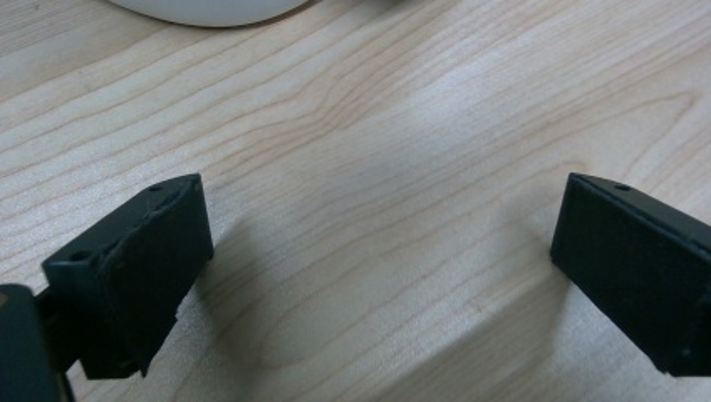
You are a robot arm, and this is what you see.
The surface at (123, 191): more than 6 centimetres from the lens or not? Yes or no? yes
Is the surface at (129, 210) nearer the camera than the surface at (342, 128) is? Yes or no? yes
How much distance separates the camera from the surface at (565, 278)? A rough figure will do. 9 centimetres
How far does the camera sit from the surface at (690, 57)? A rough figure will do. 12 centimetres
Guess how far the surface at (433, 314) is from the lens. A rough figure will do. 9 centimetres
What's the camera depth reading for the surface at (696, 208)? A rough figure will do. 10 centimetres
